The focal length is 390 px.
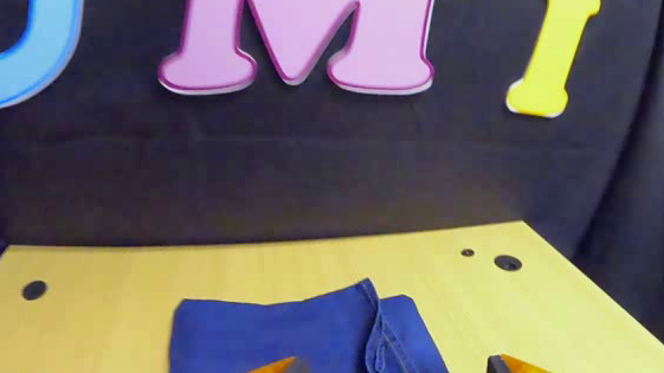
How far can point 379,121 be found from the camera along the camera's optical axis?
0.511 m

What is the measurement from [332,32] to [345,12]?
0.102 ft

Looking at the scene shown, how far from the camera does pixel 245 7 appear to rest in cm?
37.9

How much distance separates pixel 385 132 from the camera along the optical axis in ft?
1.718

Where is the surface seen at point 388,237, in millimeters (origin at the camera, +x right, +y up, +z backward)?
(102, -105, -677)

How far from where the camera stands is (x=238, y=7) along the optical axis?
0.375m

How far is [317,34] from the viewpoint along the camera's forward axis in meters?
0.408

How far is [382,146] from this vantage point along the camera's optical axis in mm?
539

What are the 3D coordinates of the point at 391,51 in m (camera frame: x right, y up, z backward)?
(0.068, 0.189, -0.436)

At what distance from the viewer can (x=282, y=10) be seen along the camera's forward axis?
1.257ft

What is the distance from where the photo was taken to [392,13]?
0.404 metres
